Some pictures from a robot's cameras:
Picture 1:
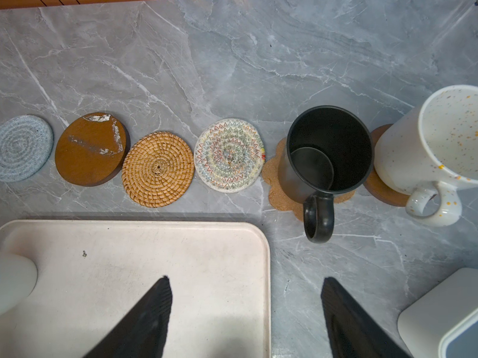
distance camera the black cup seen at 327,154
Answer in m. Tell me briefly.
About 0.268 m.

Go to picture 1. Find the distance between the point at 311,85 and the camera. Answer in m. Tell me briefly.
Close to 0.311 m.

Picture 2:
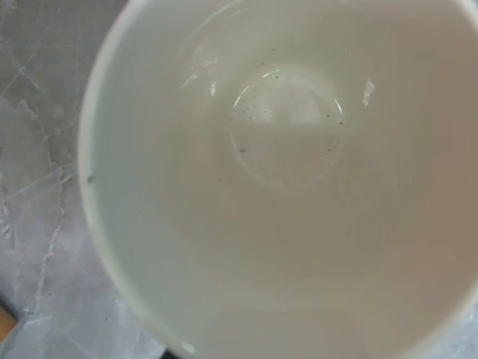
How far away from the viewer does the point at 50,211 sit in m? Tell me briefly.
0.193 m or so.

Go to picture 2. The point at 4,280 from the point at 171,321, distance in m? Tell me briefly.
The distance is about 0.161 m.

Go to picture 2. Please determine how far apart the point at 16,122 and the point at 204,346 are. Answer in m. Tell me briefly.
approx 0.158 m

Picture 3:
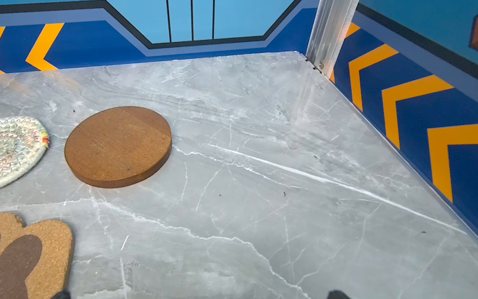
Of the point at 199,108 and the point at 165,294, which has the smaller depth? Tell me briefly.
Pretty sure it's the point at 165,294.

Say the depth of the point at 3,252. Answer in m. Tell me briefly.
Somewhere near 0.157 m.

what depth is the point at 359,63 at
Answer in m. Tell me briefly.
It's roughly 0.429 m from the lens.

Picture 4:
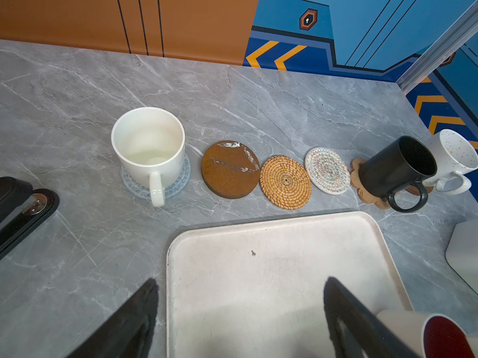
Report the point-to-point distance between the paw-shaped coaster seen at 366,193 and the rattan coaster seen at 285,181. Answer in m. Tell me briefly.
Straight line: 0.184 m.

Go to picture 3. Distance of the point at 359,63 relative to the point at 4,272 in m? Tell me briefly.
The distance is about 0.493 m.

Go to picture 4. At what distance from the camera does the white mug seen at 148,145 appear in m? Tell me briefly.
It's roughly 0.306 m from the lens.

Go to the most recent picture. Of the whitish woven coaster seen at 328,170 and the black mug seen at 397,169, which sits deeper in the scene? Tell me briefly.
The more distant is the whitish woven coaster.

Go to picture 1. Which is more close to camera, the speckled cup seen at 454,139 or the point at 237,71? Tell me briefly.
The speckled cup seen at 454,139 is the nearer one.

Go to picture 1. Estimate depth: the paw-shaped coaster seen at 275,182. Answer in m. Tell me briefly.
I'd say 0.278 m.

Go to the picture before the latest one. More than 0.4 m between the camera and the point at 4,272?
no

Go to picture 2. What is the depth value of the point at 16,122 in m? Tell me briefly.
I'd say 0.187 m.

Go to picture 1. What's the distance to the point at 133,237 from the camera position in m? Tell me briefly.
It's about 0.286 m away.

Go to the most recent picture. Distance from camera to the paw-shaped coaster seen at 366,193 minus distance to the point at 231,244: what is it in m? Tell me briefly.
The paw-shaped coaster seen at 366,193 is 0.103 m farther back.

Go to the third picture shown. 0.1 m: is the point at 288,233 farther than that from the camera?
yes

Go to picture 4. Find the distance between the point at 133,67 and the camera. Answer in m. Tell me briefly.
The point at 133,67 sits about 0.431 m away.

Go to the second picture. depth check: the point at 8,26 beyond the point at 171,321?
yes

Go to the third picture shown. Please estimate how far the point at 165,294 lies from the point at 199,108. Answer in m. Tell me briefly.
Looks like 0.211 m.

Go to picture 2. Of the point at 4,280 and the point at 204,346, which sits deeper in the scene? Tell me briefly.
Looks like the point at 4,280.

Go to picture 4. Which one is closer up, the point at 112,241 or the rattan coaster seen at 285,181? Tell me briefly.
The point at 112,241.

